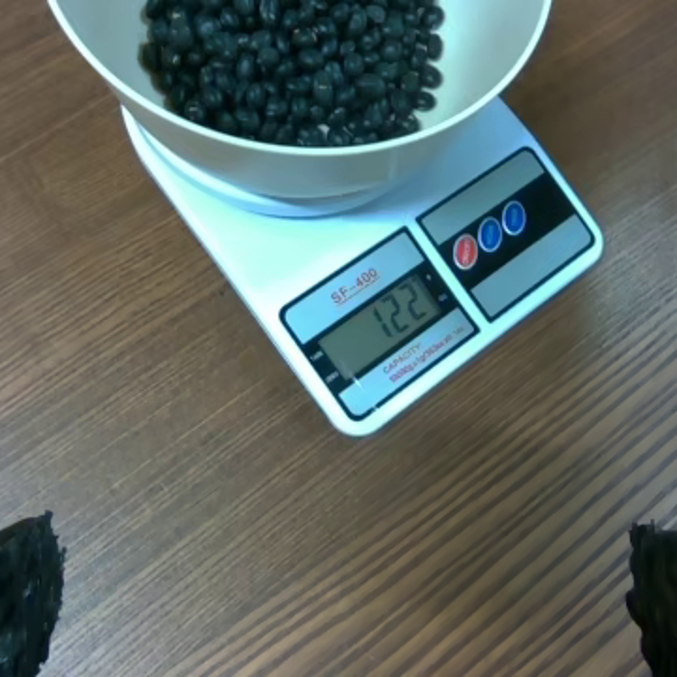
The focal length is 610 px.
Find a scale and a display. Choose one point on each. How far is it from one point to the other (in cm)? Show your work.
Scale: pixel (384, 281), depth ≈ 25.7 cm
Display: pixel (397, 316), depth ≈ 25.6 cm
Difference across the image ≈ 1.6 cm
Depth difference = 25.7 − 25.6 = 0.1 cm
Distance = √(difference across the image² + depth difference²) = √(1.6² + 0.1²) = 1.6 cm
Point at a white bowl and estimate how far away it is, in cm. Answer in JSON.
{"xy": [493, 29], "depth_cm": 22.9}
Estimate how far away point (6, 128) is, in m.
0.28
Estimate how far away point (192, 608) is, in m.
0.24
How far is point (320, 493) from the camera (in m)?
0.25
